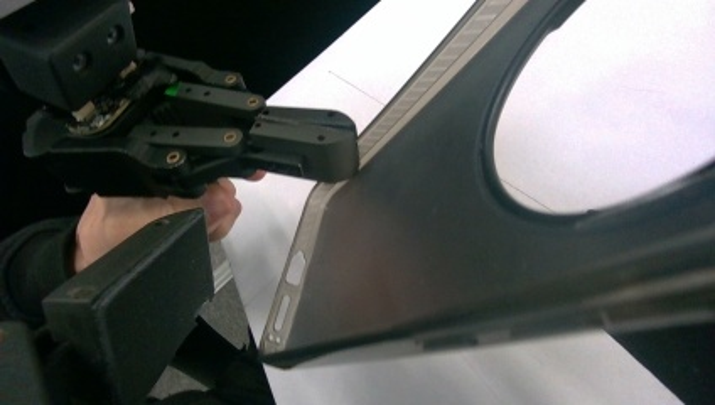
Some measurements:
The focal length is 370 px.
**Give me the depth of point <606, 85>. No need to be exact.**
Around 24 cm.

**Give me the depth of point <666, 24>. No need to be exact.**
Around 24 cm.

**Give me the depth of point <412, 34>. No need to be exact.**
Around 38 cm.

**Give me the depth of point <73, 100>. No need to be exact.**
Around 13 cm.

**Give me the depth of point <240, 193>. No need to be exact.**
Around 38 cm.

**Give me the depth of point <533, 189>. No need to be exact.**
Around 22 cm.

